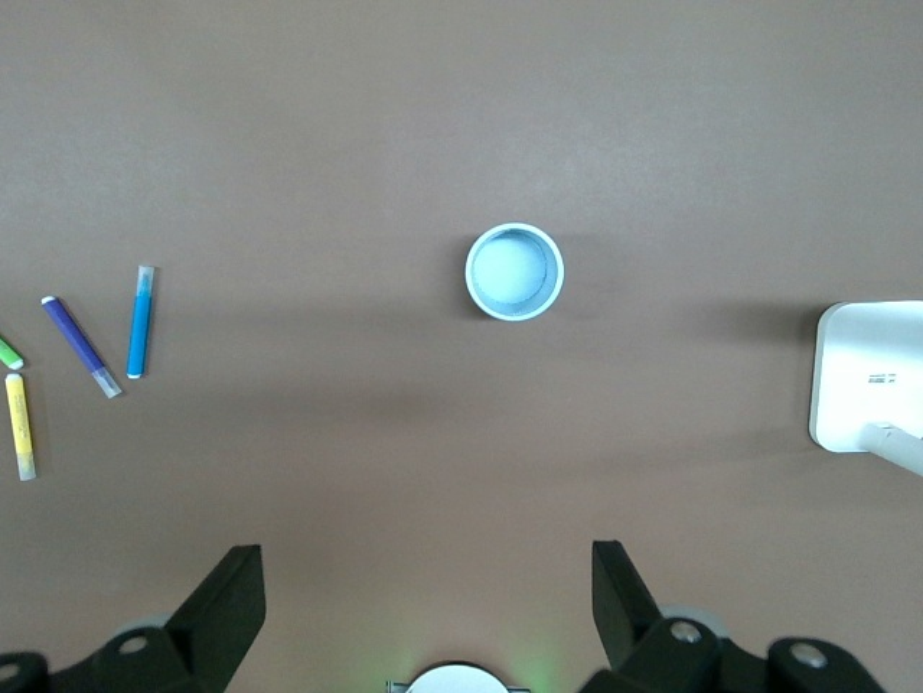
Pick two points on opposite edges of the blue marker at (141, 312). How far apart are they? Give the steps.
Actual size ≈ 13.2 cm
Opposite edges: (134, 379), (147, 266)
Apparent size = √((147 - 134)² + (379 - 266)²) = 114 px
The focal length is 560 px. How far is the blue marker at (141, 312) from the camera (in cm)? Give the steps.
Depth = focal length · actual size / apparent size = 560 · 13.2 / 114 = 64.8 cm
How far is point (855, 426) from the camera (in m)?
0.613
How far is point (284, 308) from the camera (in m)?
0.626
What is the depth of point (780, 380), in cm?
62.1
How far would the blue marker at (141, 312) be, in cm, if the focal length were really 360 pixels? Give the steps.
Depth = focal length · actual size / apparent size = 360 · 13.2 / 114 = 41.7 cm
